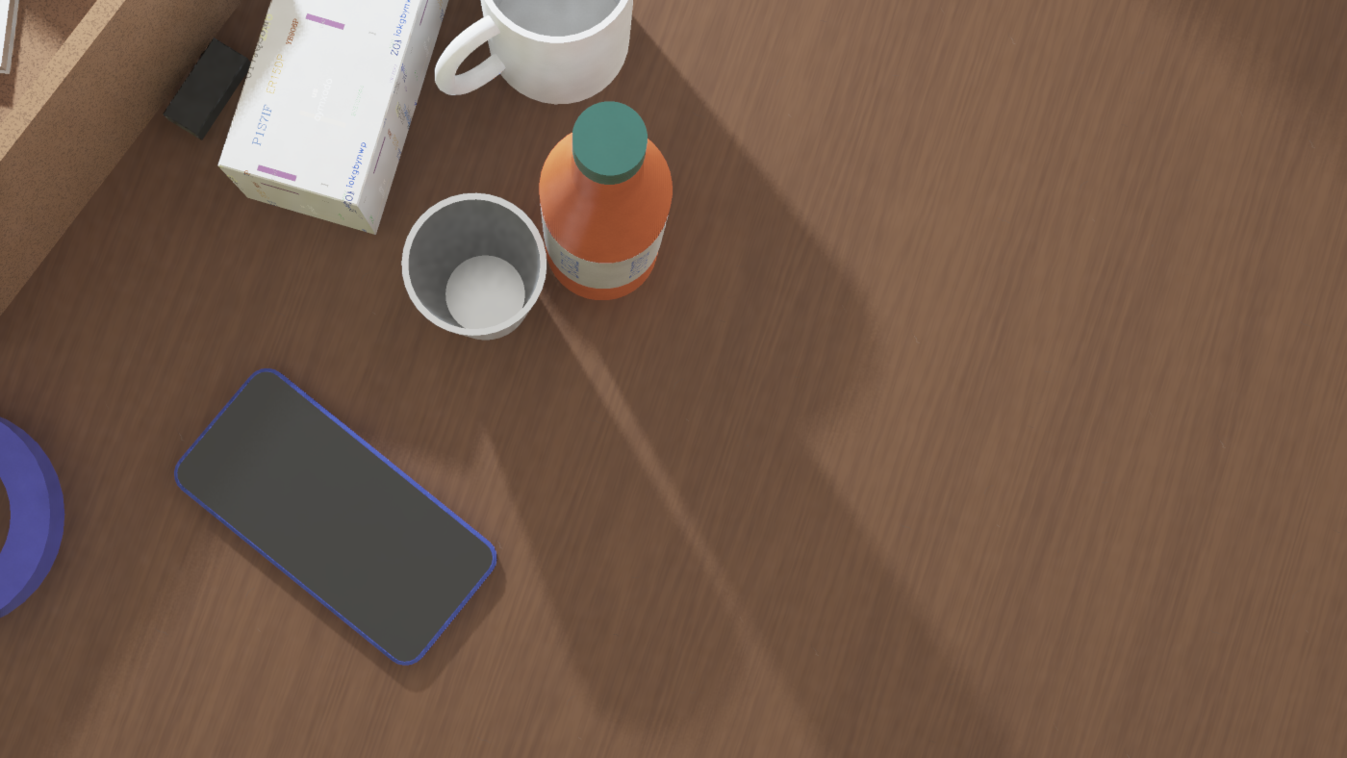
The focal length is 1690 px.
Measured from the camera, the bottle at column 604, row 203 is 71.4 centimetres away.
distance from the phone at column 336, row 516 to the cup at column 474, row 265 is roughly 14.8 centimetres
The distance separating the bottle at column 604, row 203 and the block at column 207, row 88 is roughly 28.1 centimetres.
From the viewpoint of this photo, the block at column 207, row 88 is 87.9 centimetres away.
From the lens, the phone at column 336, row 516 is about 86.5 centimetres away.
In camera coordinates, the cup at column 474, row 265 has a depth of 88.7 centimetres.
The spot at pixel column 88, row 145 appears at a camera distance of 83.9 centimetres.
